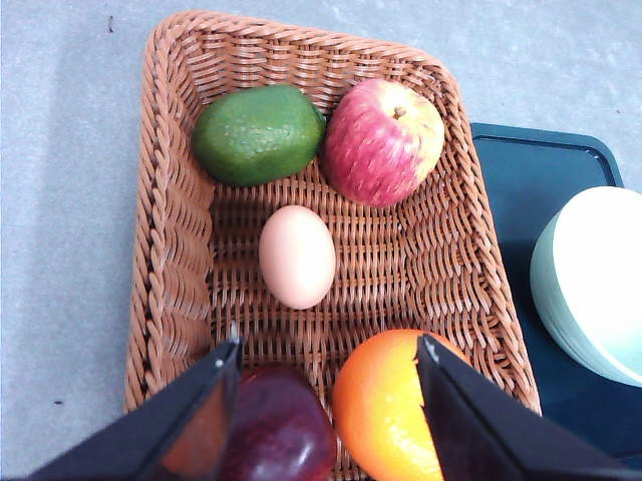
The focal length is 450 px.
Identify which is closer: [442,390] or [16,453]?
[442,390]

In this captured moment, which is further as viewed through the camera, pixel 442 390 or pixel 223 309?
pixel 223 309

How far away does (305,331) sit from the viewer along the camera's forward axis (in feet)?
0.896

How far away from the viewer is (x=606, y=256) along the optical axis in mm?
357

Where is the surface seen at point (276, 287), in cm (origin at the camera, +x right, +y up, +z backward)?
(-3.1, -2.6, -24.8)

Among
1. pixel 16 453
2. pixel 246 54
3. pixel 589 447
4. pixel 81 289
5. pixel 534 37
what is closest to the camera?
pixel 589 447

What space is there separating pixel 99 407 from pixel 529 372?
226 millimetres

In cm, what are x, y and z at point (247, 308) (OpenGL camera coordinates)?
(-5.1, -4.0, -26.7)

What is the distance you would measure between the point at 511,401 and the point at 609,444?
0.292 meters

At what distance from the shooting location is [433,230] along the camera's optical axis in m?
0.298

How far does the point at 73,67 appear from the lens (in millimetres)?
304

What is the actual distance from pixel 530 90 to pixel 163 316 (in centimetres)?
39.2

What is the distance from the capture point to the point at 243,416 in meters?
0.190

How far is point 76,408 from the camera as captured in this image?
23.3 centimetres

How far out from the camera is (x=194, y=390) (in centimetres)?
9.5

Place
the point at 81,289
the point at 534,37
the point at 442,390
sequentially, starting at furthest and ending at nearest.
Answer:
the point at 534,37, the point at 81,289, the point at 442,390

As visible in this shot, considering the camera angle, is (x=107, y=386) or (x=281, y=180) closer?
(x=107, y=386)

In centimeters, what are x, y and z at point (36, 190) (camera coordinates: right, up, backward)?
(-17.4, 2.9, -26.8)

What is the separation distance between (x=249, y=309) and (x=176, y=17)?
175 mm

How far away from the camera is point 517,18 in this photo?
474 mm

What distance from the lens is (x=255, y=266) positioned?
0.277 m

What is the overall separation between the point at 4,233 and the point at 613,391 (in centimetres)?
41.0

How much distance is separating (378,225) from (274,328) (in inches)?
4.04
